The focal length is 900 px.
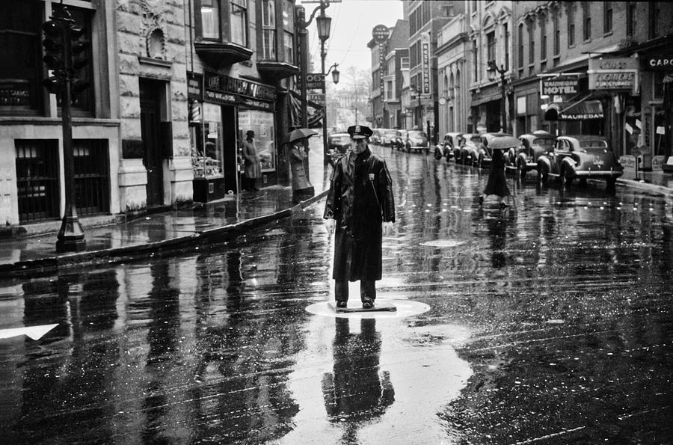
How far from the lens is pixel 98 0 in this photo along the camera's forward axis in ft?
62.7

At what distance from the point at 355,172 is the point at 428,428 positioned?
4192 mm

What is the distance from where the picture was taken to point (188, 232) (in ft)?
54.6

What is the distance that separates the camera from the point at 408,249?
46.9 ft

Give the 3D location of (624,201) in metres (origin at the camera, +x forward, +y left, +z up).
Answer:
(23.28, -7.44, 0.54)

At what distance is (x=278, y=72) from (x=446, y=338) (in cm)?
2525

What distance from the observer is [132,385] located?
6.32 m

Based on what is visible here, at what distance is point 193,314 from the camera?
29.7 feet

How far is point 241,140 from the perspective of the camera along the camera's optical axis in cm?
3009

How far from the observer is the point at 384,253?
45.6 ft

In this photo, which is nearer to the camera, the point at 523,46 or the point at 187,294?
the point at 187,294

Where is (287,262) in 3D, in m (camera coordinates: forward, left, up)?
(13.20, 0.72, -0.58)

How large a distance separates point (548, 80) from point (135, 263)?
3230 cm

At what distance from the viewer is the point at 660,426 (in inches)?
205

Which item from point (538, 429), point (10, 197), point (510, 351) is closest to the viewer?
point (538, 429)

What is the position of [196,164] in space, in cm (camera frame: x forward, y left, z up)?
(2436, 379, 155)

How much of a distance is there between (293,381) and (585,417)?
80.3 inches

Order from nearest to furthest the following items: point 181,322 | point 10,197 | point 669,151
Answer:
point 181,322
point 10,197
point 669,151

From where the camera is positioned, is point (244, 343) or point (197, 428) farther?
point (244, 343)

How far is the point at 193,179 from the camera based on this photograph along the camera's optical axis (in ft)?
77.6

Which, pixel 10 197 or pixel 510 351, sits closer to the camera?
pixel 510 351

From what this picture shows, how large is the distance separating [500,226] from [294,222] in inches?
182

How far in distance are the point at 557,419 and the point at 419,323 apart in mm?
3047
